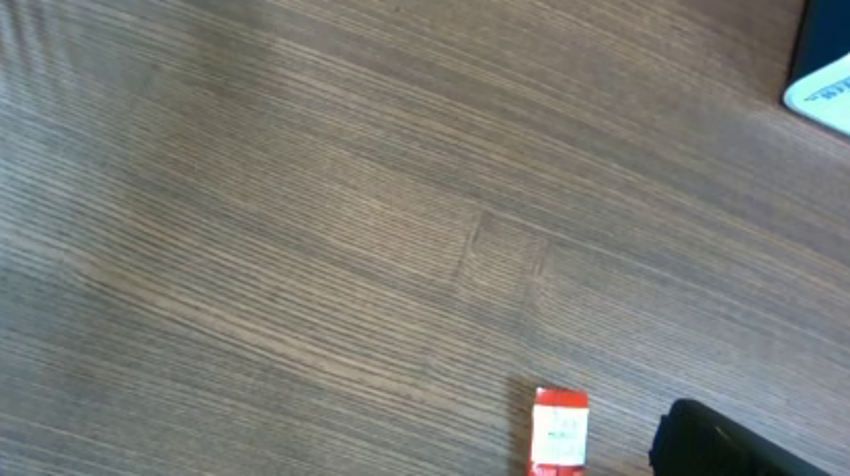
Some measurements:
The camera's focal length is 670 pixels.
How far must the end effector travel sideways and vertically to aim directly at the red stick packet at x=557, y=466, in cm? Number only. Use signs: + is right and up.
Answer:
[10.7, -17.2]
How much more must the gripper move forward for its fingers to be level with the red stick packet at x=557, y=466, in cm? Number only.
Answer:
15.0
